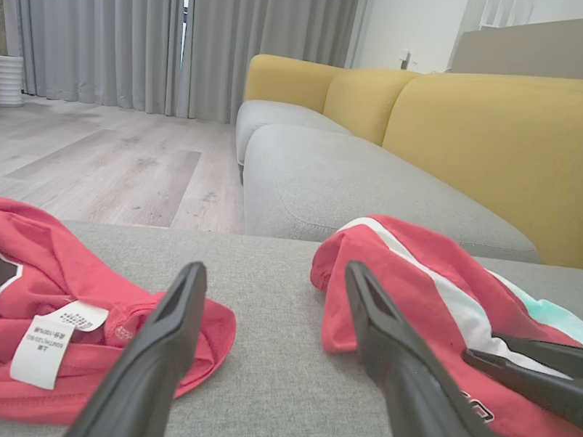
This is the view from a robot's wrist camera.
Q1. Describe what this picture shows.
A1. Dark gripper fingers reach over a grey surface with red fabric on it, in a room with a yellow and grey sofa, a light wood floor and grey curtains.

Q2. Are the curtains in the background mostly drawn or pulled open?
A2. The curtains are mostly drawn closed.

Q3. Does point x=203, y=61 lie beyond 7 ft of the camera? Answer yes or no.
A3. Yes.

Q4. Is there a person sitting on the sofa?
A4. No, there isn't.

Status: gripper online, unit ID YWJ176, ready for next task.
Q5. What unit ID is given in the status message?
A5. The unit ID is YWJ176.

